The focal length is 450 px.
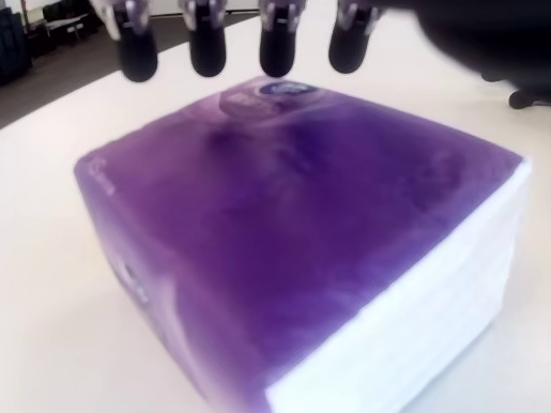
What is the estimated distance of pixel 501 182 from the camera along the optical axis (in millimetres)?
108

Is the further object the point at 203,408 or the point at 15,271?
the point at 15,271

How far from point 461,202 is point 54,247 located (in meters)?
0.22

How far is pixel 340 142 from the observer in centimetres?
13.2

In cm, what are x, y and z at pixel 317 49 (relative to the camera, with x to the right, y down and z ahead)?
(4.9, -18.3, 50.1)

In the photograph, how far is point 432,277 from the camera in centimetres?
9.4

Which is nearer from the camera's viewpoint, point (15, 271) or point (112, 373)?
point (112, 373)

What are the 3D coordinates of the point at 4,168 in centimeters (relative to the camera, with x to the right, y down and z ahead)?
(-23.7, -3.2, 33.5)

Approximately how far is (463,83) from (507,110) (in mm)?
64

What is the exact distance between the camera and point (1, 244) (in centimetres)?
24.0

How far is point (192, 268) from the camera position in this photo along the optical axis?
9.5 centimetres

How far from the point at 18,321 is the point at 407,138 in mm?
190

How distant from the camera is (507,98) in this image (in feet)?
1.06

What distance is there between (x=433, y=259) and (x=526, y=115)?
0.899 feet

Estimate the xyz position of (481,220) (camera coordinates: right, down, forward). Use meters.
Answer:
(0.051, 0.004, 0.102)

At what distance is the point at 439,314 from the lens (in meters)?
0.11

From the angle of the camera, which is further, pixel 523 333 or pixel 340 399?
pixel 523 333

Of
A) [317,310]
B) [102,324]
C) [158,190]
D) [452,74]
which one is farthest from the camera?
[452,74]

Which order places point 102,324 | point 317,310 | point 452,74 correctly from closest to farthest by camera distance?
point 317,310
point 102,324
point 452,74

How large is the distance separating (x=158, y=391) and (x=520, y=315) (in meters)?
0.14

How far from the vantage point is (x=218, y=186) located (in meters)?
0.12

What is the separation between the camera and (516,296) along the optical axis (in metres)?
0.16

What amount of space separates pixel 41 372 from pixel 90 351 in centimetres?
2.6
